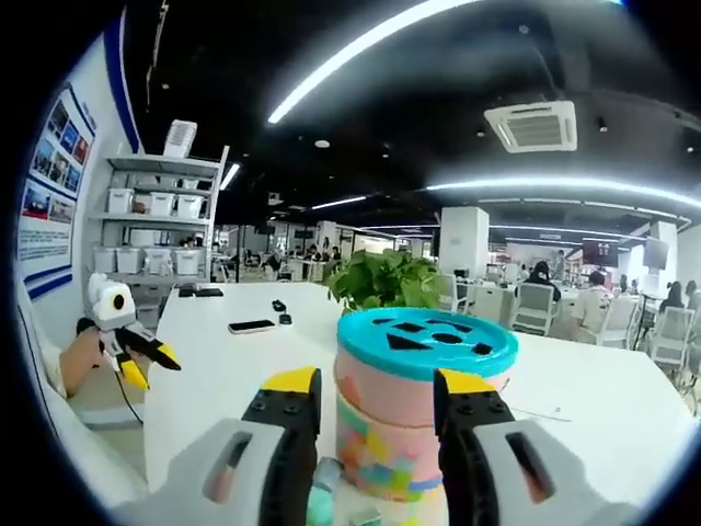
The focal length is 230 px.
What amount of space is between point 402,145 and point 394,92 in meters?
1.10

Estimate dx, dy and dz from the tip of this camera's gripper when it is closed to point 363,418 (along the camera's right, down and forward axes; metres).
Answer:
(-0.016, 0.074, 0.041)

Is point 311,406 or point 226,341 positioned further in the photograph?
point 226,341

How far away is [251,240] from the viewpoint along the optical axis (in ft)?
20.06

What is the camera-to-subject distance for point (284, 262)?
19.936ft

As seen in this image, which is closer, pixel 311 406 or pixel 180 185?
pixel 311 406

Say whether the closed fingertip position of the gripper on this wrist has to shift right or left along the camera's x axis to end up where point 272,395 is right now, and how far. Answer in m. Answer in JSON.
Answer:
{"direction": "left", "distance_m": 0.049}

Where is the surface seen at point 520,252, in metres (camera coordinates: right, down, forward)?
(3.821, -0.396, 4.880)

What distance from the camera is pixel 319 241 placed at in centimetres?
586.4

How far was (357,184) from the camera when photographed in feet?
15.07

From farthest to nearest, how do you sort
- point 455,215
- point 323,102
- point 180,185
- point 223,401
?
point 455,215 > point 180,185 > point 323,102 > point 223,401

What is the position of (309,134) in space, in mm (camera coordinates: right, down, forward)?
(-846, -1912, 2805)

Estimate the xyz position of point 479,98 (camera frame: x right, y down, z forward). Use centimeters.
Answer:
(109.9, -169.7, 162.8)

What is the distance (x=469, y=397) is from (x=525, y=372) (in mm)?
591

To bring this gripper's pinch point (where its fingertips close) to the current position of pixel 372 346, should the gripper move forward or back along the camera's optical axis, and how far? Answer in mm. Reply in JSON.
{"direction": "forward", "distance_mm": 53}

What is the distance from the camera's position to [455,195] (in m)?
4.68

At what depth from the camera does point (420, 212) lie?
18.385 feet

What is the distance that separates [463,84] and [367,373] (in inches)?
95.34

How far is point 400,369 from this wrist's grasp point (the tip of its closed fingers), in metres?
0.03

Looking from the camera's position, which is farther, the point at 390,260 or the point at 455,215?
the point at 455,215

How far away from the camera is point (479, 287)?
2.86m

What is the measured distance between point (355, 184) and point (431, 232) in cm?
216.6

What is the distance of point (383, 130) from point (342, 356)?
3082 mm

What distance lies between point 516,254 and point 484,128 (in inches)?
153.10

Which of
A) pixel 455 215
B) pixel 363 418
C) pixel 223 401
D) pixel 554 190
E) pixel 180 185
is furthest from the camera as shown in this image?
pixel 455 215

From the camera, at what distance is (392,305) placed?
59.0 cm

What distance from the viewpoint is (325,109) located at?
2.24 meters
